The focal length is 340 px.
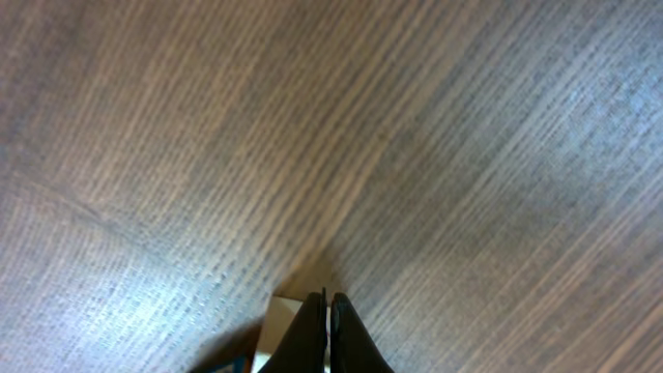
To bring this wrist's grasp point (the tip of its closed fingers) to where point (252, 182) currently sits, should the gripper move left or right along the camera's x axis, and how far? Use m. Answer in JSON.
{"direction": "left", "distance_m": 0.025}

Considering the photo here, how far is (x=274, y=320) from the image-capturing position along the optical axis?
0.12 metres

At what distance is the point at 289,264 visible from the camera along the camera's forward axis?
4.69 inches

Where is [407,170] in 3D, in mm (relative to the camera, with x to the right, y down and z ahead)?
(27, -5, 113)

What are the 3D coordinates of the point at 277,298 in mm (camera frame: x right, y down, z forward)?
(-18, 41, 121)

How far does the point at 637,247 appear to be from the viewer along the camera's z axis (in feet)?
0.40

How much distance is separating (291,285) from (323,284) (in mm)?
12

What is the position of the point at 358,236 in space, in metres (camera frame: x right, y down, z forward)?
(0.011, 0.018, 0.118)

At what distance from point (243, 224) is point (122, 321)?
59 mm

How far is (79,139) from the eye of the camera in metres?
0.11

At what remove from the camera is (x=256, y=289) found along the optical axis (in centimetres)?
12.1

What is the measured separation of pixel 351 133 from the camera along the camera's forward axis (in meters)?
0.11

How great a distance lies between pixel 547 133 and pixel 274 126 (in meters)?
0.09

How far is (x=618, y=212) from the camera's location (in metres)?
0.12

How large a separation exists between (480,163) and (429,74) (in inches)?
1.36

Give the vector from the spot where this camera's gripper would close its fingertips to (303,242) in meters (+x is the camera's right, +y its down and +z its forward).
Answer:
(-0.009, -0.015, 0.023)

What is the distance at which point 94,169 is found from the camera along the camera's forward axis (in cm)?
11.0

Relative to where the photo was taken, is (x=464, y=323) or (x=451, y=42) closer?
(x=451, y=42)

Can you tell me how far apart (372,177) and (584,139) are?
0.241ft

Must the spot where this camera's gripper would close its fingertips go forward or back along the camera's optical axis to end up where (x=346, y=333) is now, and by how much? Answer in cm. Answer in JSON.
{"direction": "back", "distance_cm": 2.7}

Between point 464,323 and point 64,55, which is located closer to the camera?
point 64,55

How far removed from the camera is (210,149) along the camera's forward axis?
11.0 cm

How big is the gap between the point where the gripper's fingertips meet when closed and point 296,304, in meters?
0.03

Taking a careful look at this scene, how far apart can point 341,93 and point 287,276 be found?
0.216 ft
